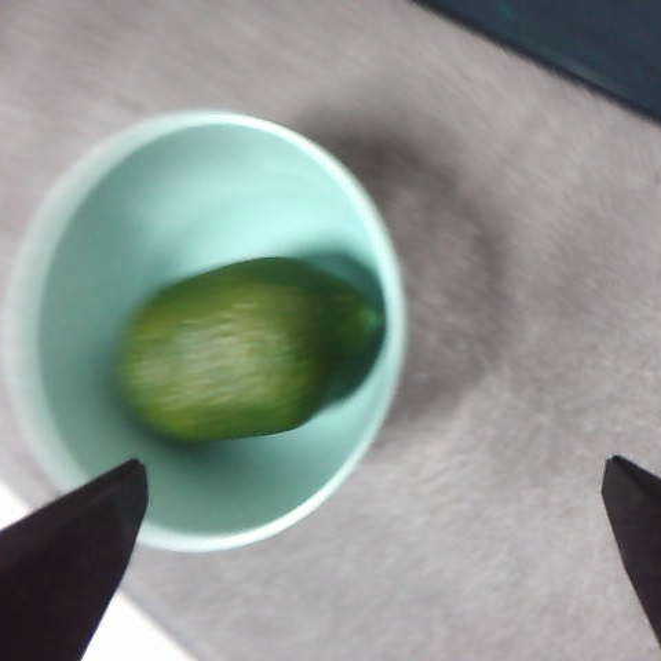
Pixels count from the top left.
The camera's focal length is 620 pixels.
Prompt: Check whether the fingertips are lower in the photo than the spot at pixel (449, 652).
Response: No.

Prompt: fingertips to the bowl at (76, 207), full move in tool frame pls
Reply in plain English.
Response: Approximately 8.8 cm to the left, 3.9 cm up and 7.9 cm forward.

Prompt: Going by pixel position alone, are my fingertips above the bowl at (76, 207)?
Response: No.

